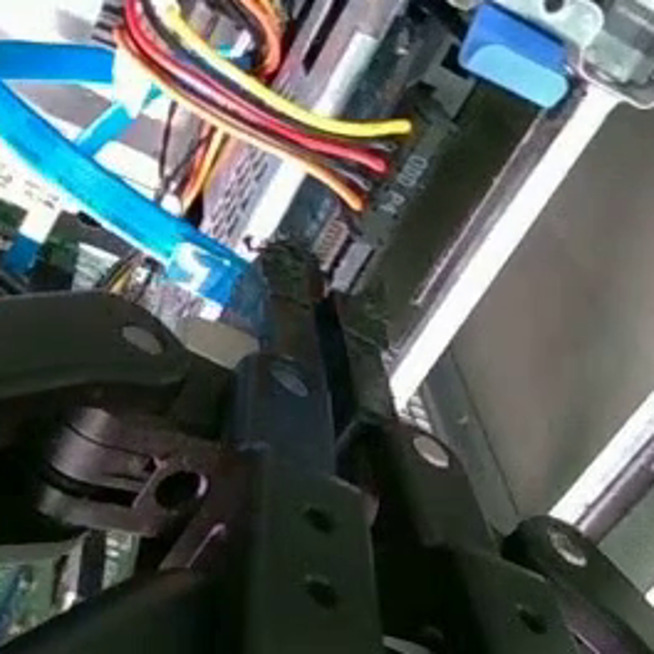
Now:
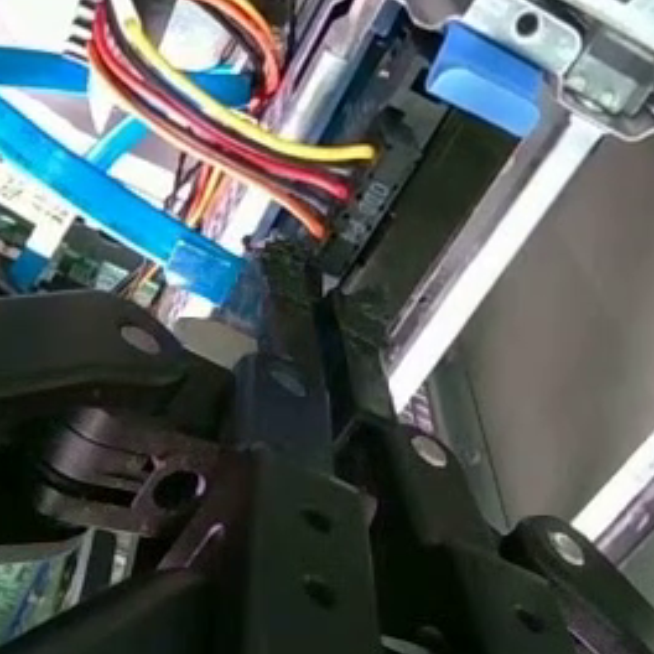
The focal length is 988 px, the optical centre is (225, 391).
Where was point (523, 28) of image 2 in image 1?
[550, 5]
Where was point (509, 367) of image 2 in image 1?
[489, 330]
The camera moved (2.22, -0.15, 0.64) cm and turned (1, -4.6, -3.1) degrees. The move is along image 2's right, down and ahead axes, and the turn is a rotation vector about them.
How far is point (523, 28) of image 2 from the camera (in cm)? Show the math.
Match in image 1: (550, 5)
Lens distortion: small
Without the rotation = (550, 5) rotated by (-1, 4.6, 3.1) degrees = (659, 34)
Parallax in x = 659 − 523 = 136 px
Pixels from centre = 659 − 225 = 434 px
Depth = (focal length × move right − pixels from centre × move ahead) ÷ parallax = (988 × 2.22 − 434 × 0.64) ÷ 136 = (2193.36 − 277.76) ÷ 136 = 1915.6 ÷ 136 = 14.1 cm
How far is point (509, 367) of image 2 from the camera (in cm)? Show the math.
Match in image 1: (489, 330)
Lens distortion: small
Without the rotation = (489, 330) rotated by (-1, 4.6, 3.1) degrees = (578, 363)
Parallax in x = 578 − 509 = 69 px
Pixels from centre = 578 − 225 = 353 px
Depth = (focal length × move right − pixels from centre × move ahead) ÷ parallax = (988 × 2.22 − 353 × 0.64) ÷ 69 = (2193.36 − 225.92) ÷ 69 = 1967.44 ÷ 69 = 28.5 cm
